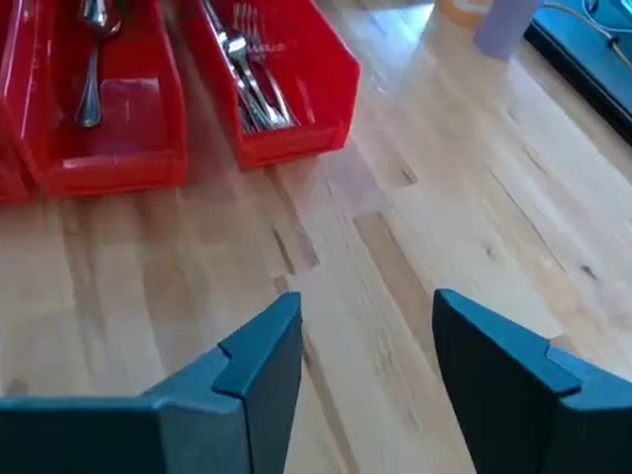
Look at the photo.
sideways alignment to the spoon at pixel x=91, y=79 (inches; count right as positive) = -8.9
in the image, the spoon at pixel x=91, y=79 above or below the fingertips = above
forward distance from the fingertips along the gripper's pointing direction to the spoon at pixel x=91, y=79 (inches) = 12.1
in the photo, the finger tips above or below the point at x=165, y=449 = above
